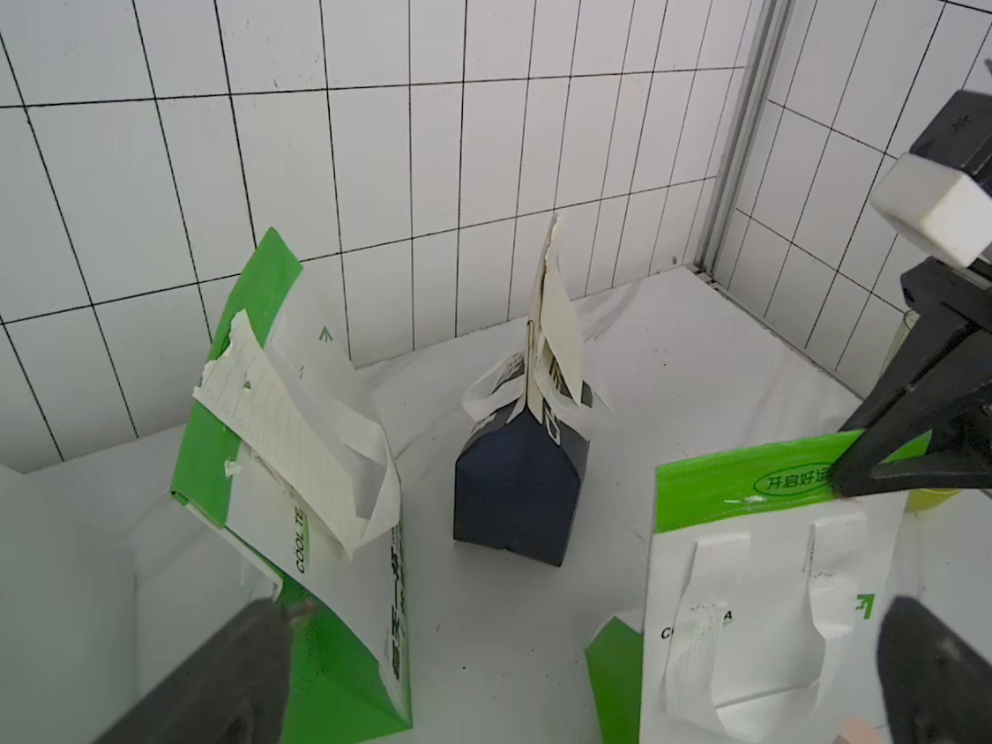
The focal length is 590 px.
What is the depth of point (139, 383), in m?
0.57
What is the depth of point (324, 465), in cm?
36.6
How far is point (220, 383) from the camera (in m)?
0.29
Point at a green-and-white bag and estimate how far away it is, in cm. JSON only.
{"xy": [283, 471], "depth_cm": 31.1}
